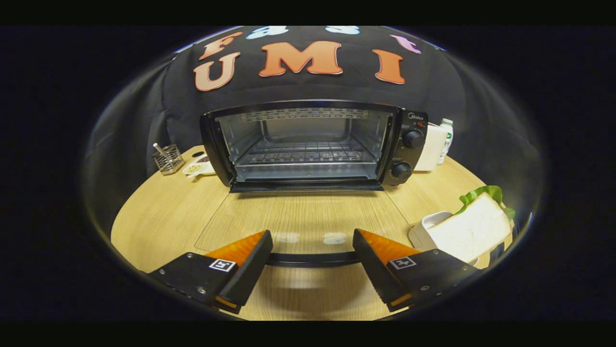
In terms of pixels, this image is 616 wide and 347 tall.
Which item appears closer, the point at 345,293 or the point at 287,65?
the point at 345,293

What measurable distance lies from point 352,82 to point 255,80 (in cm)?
47.0

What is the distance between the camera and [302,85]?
623 millimetres

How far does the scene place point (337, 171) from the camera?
11.51 inches

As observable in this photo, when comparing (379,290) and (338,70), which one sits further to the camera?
(338,70)

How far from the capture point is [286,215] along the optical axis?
242 millimetres

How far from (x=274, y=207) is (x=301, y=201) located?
48 millimetres

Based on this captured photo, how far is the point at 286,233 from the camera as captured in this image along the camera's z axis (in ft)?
0.687

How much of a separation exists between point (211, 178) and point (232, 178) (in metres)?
0.145

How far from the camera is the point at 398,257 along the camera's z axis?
86 mm

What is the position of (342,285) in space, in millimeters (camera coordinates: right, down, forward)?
(34, 134, 135)

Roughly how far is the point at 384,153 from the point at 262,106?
200 mm

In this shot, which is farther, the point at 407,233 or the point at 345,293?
the point at 407,233

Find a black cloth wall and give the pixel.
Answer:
(432, 82)

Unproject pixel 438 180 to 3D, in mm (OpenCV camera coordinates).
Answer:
(349, 0, 334)

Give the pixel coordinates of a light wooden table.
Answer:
(159, 217)

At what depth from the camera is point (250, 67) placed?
0.538m

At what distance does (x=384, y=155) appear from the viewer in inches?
9.23

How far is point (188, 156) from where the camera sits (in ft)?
1.800
